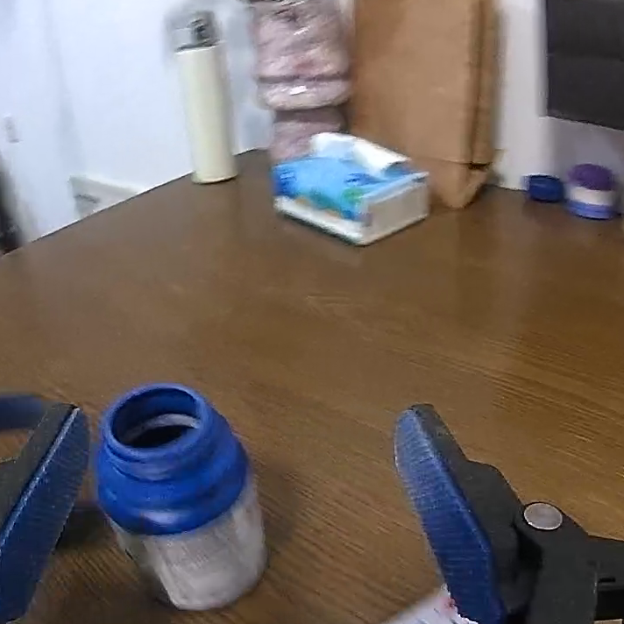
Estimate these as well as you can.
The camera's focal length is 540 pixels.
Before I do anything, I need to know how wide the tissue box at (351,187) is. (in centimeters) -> 9.9 cm
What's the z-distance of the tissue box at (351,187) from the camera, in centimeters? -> 50.8 cm
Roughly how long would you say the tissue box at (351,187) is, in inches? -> 6.1 in
